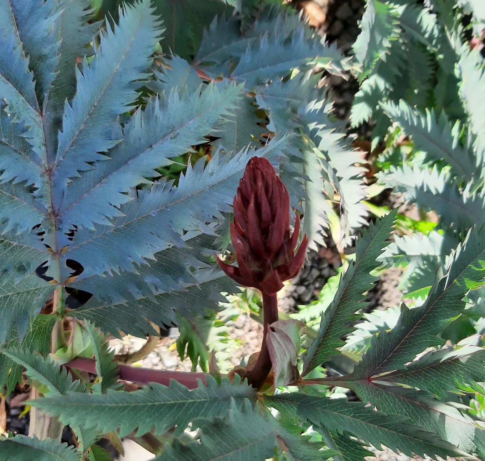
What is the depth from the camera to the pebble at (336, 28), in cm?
86.6
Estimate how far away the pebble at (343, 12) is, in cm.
85.9
